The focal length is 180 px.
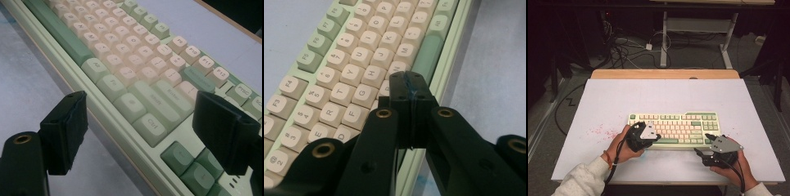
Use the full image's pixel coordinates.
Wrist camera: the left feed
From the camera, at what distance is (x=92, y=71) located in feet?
0.501

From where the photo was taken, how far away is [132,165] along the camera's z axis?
0.457ft

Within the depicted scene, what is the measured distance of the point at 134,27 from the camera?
0.201 meters

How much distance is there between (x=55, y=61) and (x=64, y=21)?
0.051 meters

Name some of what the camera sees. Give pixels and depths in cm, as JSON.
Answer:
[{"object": "green Ctrl key", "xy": [150, 126], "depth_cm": 13.2}]

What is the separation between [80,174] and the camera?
125 millimetres

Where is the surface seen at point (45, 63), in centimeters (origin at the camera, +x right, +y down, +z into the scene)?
(-8.7, -3.5, 17.8)

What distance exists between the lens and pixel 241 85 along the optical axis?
17.9 centimetres

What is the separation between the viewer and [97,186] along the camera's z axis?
0.124m

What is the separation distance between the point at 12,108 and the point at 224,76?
0.648ft

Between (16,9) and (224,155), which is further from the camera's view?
(16,9)

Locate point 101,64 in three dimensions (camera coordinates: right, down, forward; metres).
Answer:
(-0.026, -0.030, 0.159)

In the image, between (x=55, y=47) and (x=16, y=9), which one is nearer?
(x=55, y=47)

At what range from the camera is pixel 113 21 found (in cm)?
20.4

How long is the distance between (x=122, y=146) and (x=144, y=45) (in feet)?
0.374

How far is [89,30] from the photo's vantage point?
0.184m

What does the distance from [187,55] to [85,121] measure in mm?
144

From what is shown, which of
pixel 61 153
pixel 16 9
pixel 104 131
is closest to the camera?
pixel 61 153
